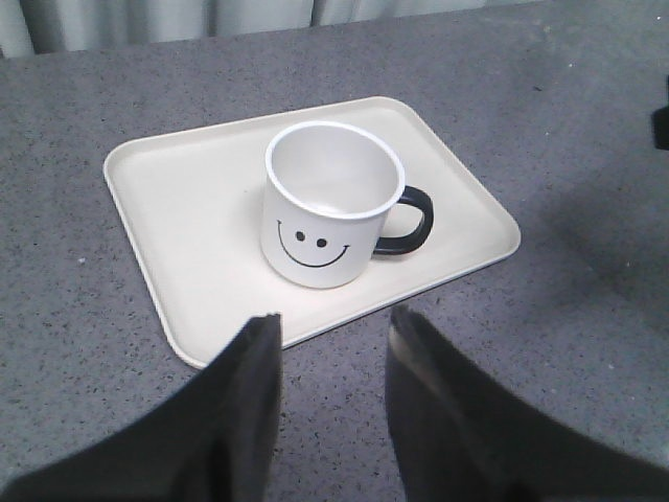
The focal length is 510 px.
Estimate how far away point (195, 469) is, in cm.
6.3
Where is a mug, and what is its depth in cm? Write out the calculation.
Position in the image: (336, 178)
Edges: (263, 200), (431, 211)
Size in the image = sqrt((431 - 263)^2 + (211 - 200)^2) = 168 px
True size: about 11.8 cm
Depth = focal length * true size / size in the image = 510 * 11.8 / 168 = 35.8 cm
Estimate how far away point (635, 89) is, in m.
0.69
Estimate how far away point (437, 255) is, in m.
0.42
